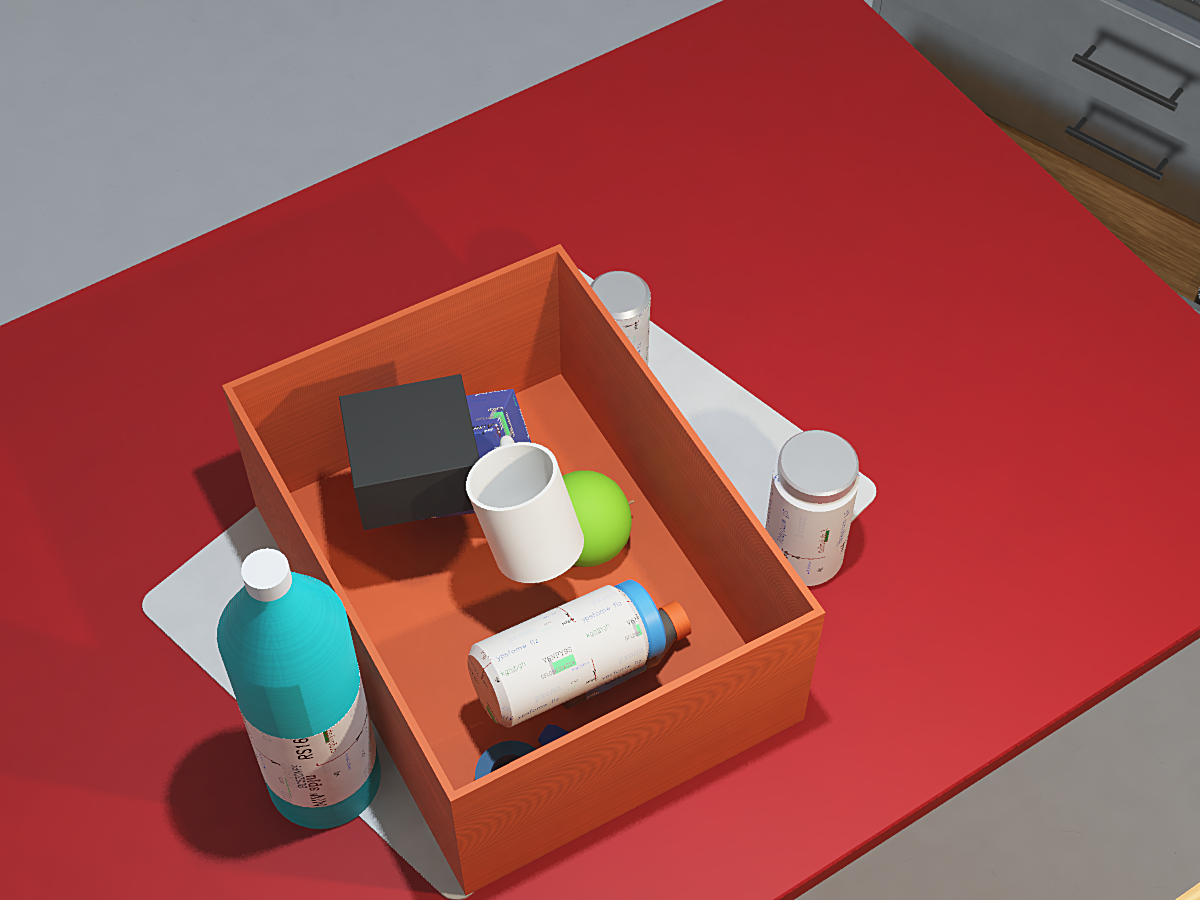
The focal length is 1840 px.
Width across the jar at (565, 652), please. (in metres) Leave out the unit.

0.07

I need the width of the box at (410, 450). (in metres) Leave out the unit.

0.10

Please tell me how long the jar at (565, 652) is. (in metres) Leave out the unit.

0.15

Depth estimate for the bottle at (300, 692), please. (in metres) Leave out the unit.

1.23

